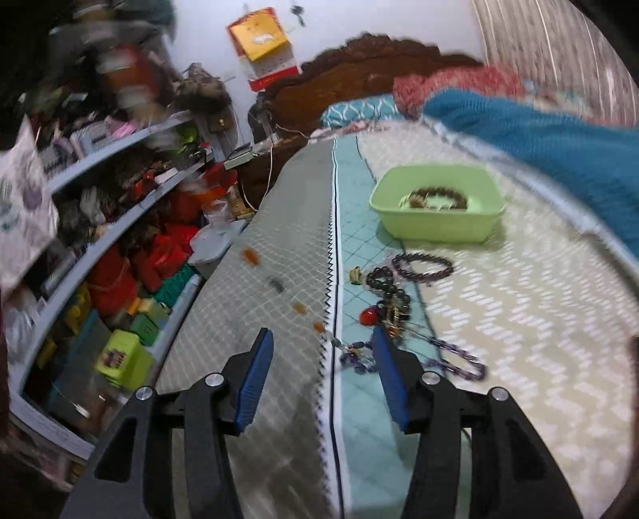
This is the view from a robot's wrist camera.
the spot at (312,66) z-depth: 118.6 centimetres
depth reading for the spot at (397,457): 11.1 centimetres
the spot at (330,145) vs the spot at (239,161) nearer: the spot at (330,145)
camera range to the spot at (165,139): 115.7 centimetres
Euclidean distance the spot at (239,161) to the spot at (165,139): 56.1 centimetres
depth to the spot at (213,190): 141.6 centimetres
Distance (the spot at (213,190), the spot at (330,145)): 94.3 centimetres
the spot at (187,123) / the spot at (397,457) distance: 190.5 centimetres
